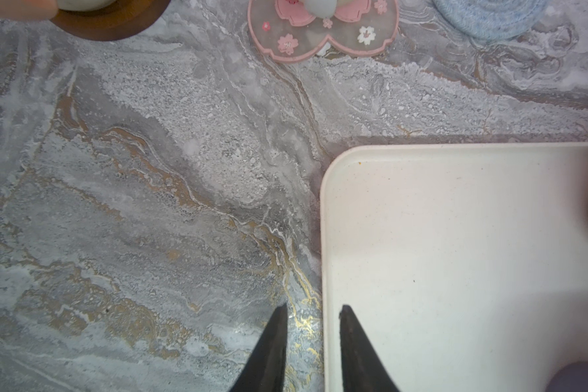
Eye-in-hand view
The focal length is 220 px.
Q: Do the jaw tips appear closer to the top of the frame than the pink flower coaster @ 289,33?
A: No.
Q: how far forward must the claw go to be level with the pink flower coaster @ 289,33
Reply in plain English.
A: In the gripper's forward direction, the gap from the tips to the pink flower coaster @ 289,33 measures 145 millimeters.
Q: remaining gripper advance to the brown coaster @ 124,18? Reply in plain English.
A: The along-axis distance from the fingertips to the brown coaster @ 124,18 works out to 133 millimeters.
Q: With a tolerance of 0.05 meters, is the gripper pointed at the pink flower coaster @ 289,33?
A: No
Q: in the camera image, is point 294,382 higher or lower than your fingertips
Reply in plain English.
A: In the camera image, point 294,382 appears lower than the fingertips.
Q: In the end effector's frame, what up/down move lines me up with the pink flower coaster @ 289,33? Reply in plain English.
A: The TCP, moving up or down in the gripper frame to center on the pink flower coaster @ 289,33, needs to go 112 millimeters up.
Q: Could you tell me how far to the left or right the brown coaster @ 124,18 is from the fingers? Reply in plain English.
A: Laterally, the brown coaster @ 124,18 lies away from the gripper tips by 134 millimeters left.
